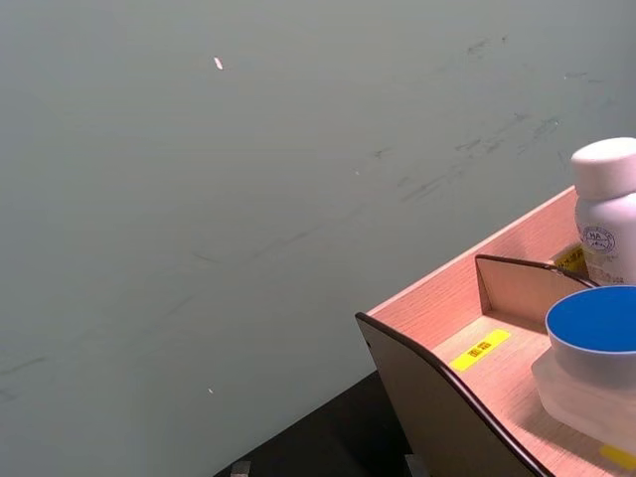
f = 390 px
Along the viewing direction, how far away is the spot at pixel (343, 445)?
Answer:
36.4 cm.
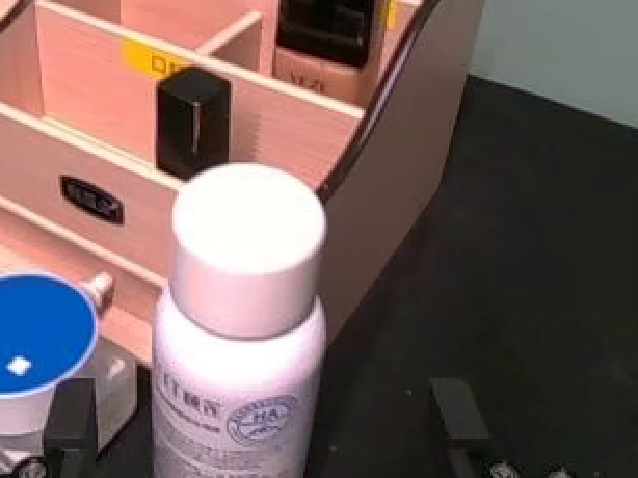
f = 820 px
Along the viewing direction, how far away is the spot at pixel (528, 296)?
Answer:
38.5 cm.
